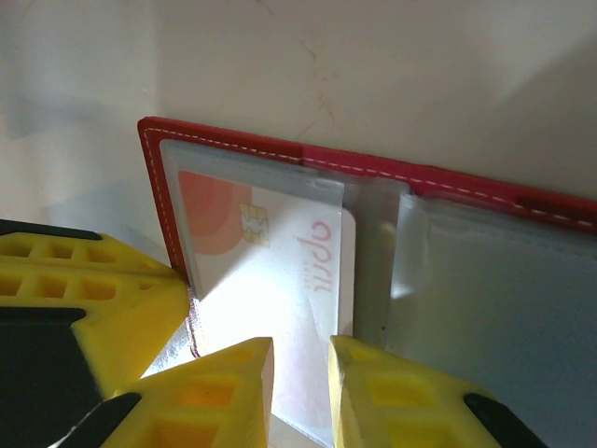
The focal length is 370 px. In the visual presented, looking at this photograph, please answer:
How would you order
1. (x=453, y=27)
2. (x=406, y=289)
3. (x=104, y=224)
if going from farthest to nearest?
1. (x=104, y=224)
2. (x=406, y=289)
3. (x=453, y=27)

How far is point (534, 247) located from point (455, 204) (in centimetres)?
1.4

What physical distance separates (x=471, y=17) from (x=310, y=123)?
0.117 ft

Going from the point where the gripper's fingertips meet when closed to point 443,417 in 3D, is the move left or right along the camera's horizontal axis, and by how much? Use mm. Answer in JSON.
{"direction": "right", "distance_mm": 22}

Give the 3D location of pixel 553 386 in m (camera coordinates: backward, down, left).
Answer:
(-0.069, 0.031, -0.049)

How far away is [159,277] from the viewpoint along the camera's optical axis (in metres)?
0.12

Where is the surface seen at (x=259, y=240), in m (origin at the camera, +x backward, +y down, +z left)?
(-0.094, 0.004, 0.009)

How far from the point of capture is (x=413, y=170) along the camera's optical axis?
0.225 feet

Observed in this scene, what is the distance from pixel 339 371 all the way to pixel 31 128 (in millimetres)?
187

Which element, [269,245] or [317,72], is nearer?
[317,72]

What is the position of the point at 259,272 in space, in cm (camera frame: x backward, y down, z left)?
(-10.0, 1.3, 1.0)

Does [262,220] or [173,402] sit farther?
[262,220]

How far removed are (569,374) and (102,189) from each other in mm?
166

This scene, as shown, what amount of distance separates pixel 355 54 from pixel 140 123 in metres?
0.08

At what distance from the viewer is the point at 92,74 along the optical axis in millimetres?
123

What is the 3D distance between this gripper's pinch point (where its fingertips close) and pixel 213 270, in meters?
0.04

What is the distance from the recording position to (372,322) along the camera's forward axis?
8.8 centimetres

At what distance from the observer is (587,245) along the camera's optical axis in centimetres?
5.7

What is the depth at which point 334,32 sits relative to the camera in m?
0.07

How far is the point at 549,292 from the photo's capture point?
2.46 inches

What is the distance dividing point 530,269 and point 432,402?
2.9cm

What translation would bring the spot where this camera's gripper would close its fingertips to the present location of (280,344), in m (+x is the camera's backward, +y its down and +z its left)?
(-0.015, 0.002, 0.006)

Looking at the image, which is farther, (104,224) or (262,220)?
(104,224)

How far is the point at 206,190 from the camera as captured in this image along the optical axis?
98 mm

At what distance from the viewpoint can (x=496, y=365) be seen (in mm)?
74

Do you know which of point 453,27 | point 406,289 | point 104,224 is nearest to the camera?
point 453,27

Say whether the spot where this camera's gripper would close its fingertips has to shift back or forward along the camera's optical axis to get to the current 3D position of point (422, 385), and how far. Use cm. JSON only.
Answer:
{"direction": "back", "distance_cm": 2.5}
